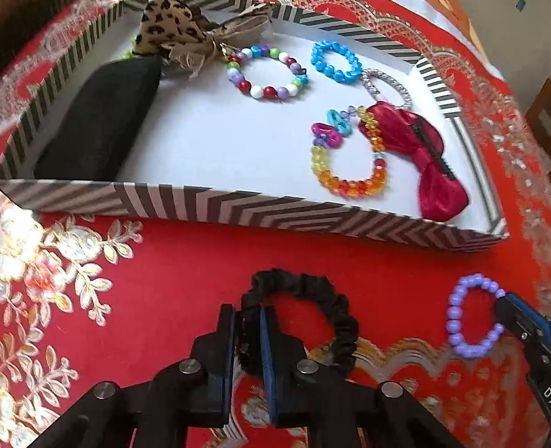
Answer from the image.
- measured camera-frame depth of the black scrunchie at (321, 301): 13.6 cm
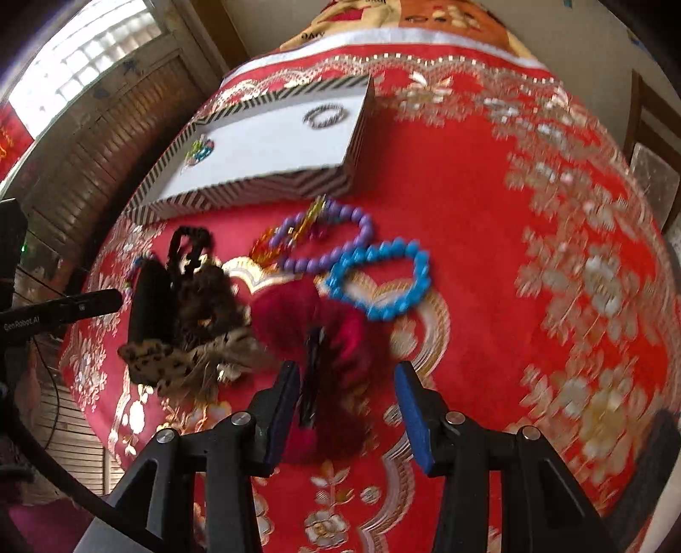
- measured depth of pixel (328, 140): 25.2 cm
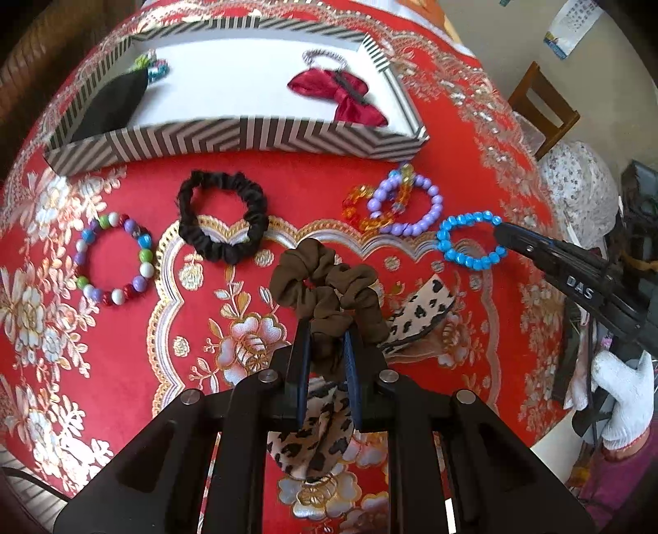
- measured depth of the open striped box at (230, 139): 15.5 cm
